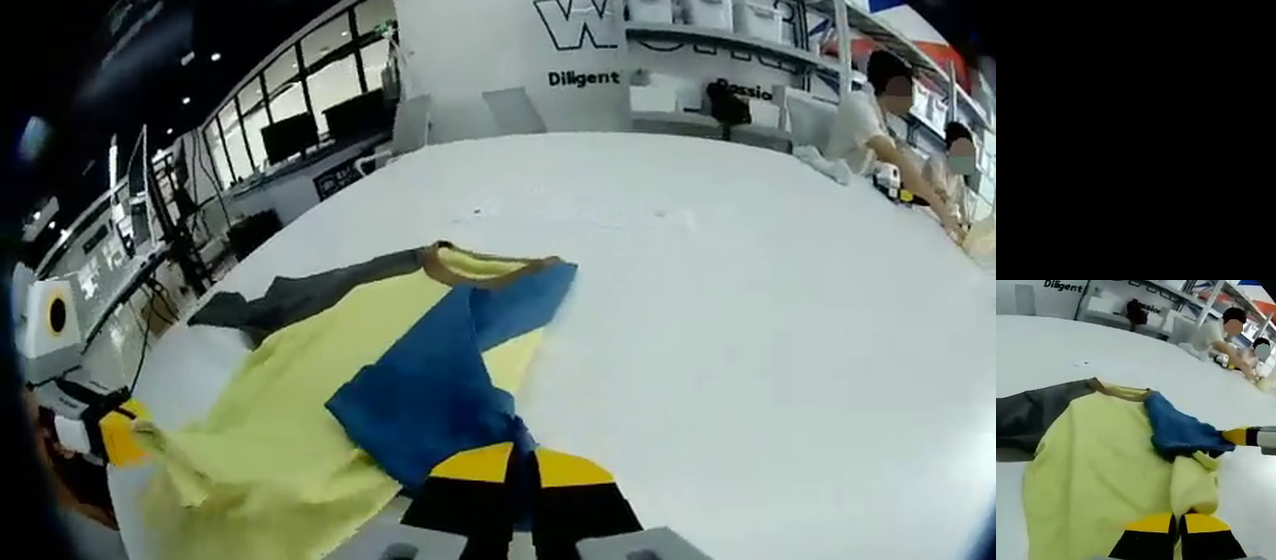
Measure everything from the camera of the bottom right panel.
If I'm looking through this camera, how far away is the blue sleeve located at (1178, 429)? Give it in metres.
Around 0.262 m.
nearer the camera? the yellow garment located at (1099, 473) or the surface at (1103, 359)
The yellow garment located at (1099, 473) is nearer the lens.
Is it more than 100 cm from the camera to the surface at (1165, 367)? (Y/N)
N.
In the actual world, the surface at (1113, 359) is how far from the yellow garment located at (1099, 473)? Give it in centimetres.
Best guess: 39.0 cm.
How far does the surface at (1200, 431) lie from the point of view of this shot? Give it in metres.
Estimated at 0.272 m.
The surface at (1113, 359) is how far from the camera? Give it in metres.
That's 0.518 m.
